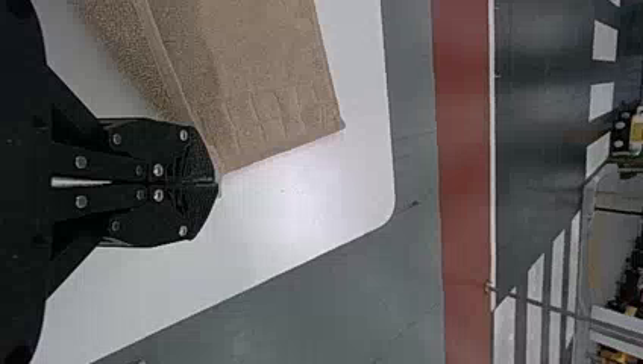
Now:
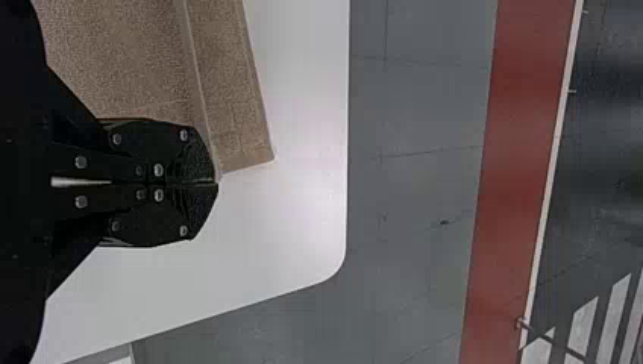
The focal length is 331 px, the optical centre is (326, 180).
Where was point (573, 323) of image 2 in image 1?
[529, 280]
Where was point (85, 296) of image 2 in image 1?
[228, 240]
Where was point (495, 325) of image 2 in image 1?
[468, 292]
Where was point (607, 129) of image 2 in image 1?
[528, 106]
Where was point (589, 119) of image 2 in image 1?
[513, 98]
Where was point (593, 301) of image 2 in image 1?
[540, 258]
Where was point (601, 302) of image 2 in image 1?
[546, 259]
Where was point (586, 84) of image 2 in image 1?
[506, 69]
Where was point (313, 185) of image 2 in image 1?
[369, 140]
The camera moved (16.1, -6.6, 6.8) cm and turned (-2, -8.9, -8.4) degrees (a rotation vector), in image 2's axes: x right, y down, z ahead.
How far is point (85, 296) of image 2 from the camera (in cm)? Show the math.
Match in image 1: (228, 240)
Lens distortion: small
Without the rotation = (228, 240) rotated by (2, 8.9, 8.4) degrees = (276, 216)
Shift in x = 276 - 85 = 191 px
Pixels from centre = 276 - 326 = -50 px
Depth = (focal length × move right - pixels from centre × move ahead) / shift = (331 × 16.1 - (-50) × 6.8) / 191 = (5329.1 - (-340)) / 191 = 5669.1 / 191 = 29.7 cm
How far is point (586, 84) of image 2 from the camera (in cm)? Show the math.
Match in image 1: (506, 69)
Lens distortion: small
Without the rotation = (506, 69) rotated by (2, 8.9, 8.4) degrees = (600, 78)
Shift in x = 600 - 586 = 14 px
Pixels from centre = 600 - 326 = 274 px
Depth = (focal length × move right - pixels from centre × move ahead) / shift = (331 × 16.1 - 274 × 6.8) / 14 = (5329.1 - 1863.2) / 14 = 3465.9 / 14 = 247.6 cm
